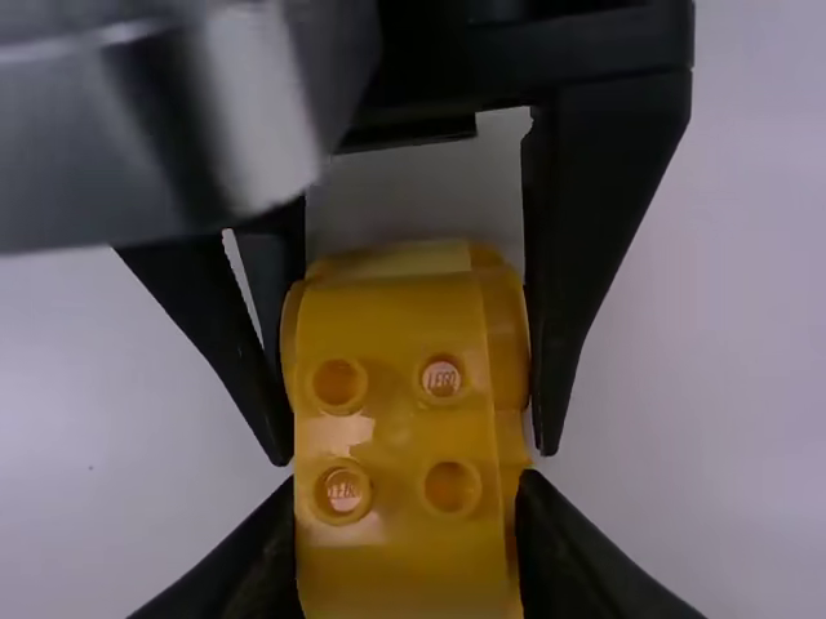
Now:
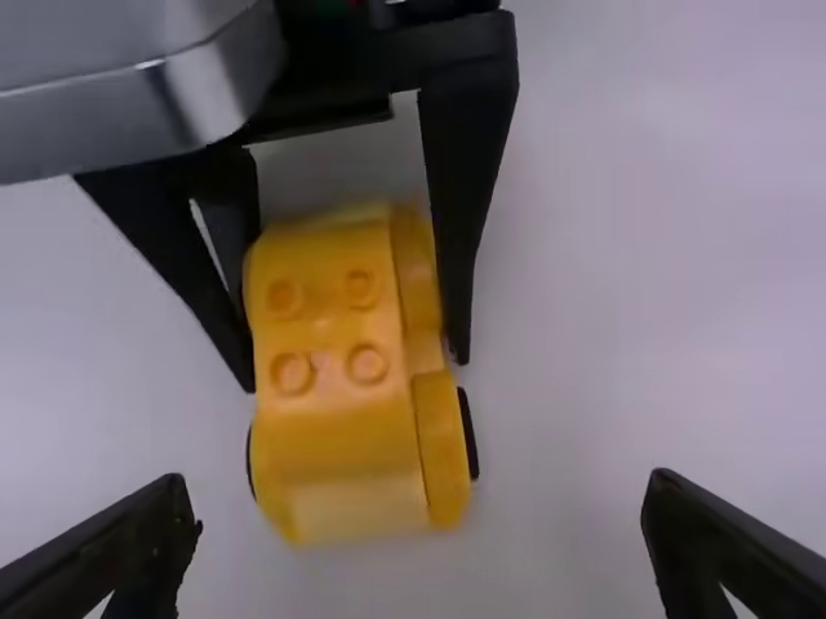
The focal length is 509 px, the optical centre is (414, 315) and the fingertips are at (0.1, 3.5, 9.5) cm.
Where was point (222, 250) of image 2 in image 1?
[259, 292]
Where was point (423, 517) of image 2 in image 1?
out of view
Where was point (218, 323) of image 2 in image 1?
[246, 383]
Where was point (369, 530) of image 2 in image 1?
out of view
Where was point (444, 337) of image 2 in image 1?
[525, 412]
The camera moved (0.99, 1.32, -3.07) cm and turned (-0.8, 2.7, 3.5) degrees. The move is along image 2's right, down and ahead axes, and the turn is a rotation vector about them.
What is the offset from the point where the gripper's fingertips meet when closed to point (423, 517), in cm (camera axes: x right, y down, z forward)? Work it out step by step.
Match in image 1: out of view, so can't triangulate
Depth by eye ≈ 12.7 cm
Right of the camera = (x - centre x) × depth / focal length = (423 - 414) × 12.7 / 509 = 0.2 cm
Down from the camera = (y - centre y) × depth / focal length = (517 - 315) × 12.7 / 509 = 5.0 cm
Offset = (right, down, depth) - fingertips = (0.2, 5.0, 12.7) - (0.1, 3.5, 9.5) = (0.1, 1.5, 3.2) cm
Between the fingers? no
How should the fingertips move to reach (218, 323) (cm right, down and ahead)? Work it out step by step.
Match in image 1: (246, 383)
Lens distortion: small
Without the rotation = (246, 383) rotated by (0.8, -2.7, -3.5) degrees = (224, 388)
Parallax in y = 388 - 323 = 65 px
Pixels from centre = 388 - 315 = 73 px
Depth = (focal length × move down - pixels from centre × move ahead) / parallax = (509 × 1.32 - 73 × (-3.07)) / 65 = (671.88 - (-224.11)) / 65 = 895.99 / 65 = 13.8 cm
Right of the camera = (x - centre x) × depth / focal length = (218 - 414) × 13.8 / 509 = -5.3 cm
Down from the camera = (y - centre y) × depth / focal length = (323 - 315) × 13.8 / 509 = 0.2 cm
Offset = (right, down, depth) - fingertips = (-5.3, 0.2, 13.8) - (0.1, 3.5, 9.5) = (-5.4, -3.3, 4.3) cm
Between the fingers? no
